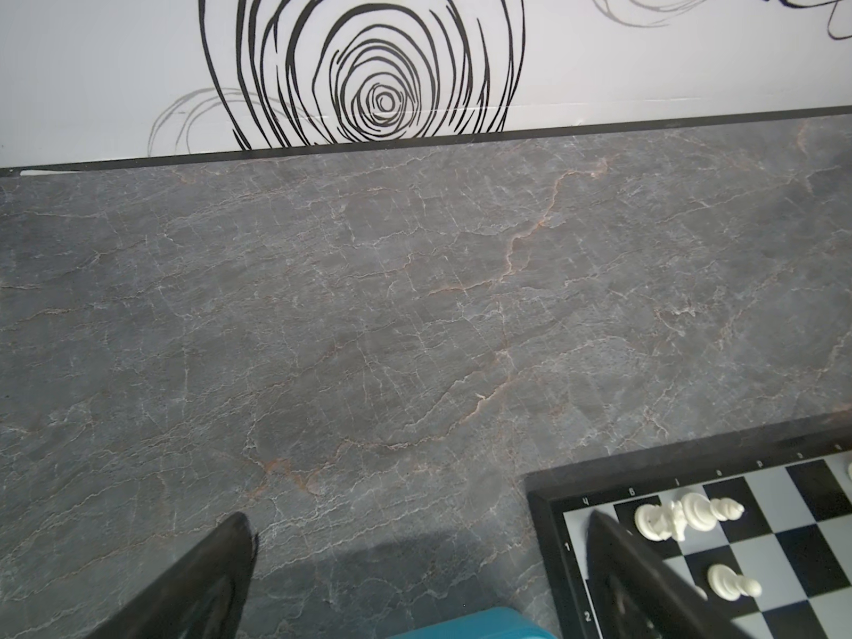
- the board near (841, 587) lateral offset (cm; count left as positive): -24.9
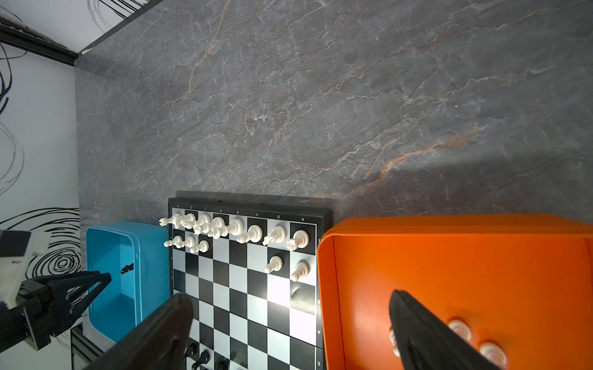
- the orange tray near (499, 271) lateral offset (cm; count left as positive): -17.0
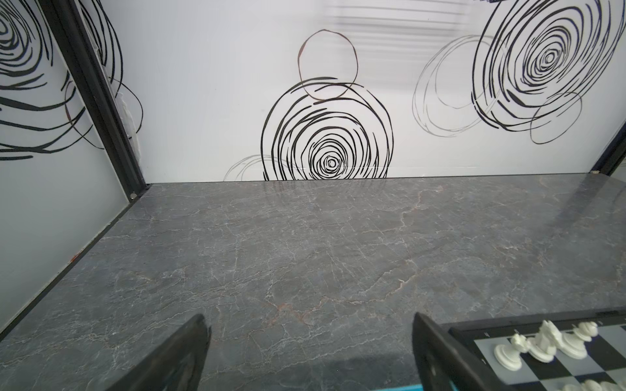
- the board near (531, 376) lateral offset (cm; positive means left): -18.3
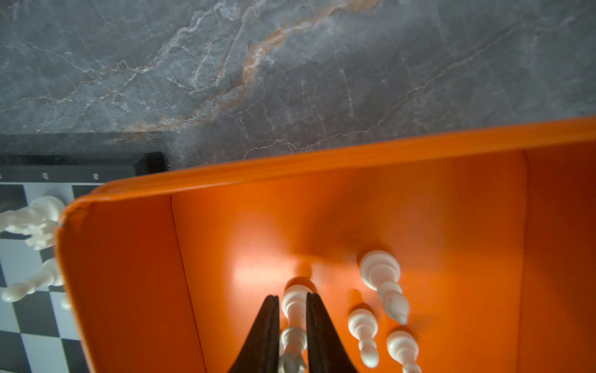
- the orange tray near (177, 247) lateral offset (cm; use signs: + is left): 6.7
